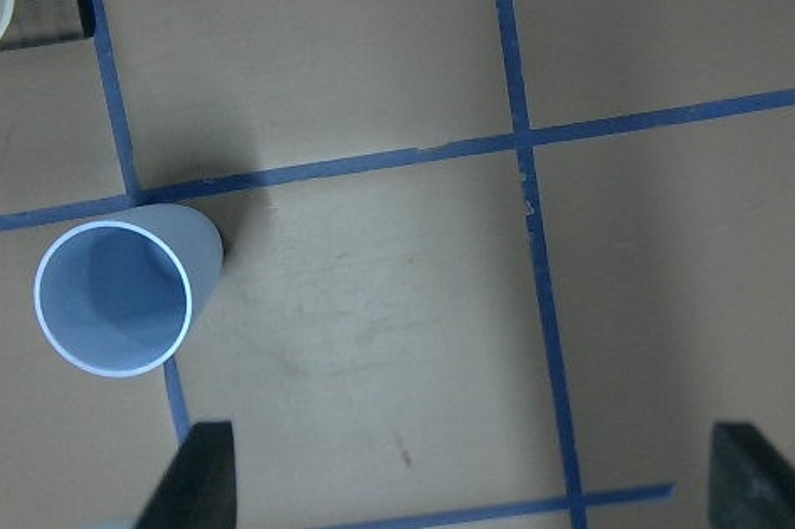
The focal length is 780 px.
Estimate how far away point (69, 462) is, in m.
0.507
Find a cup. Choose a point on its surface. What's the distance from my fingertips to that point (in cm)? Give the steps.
Where the fingertips would meet: pixel (466, 439), depth ~ 16.0 cm
Cup: pixel (126, 279), depth ~ 46.5 cm
Ahead = object depth - fingertip depth = 46.5 - 16.0 = 30.5 cm
Right of the fingertips ~ -18.1 cm
Down from the fingertips ~ 1.5 cm
Straight-line distance = sqrt(ahead**2 + right**2 + down**2) = sqrt(30.5**2 + (-18.1)**2 + 1.5**2) = 35.5 cm
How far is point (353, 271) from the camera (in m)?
0.483
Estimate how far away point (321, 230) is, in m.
0.480
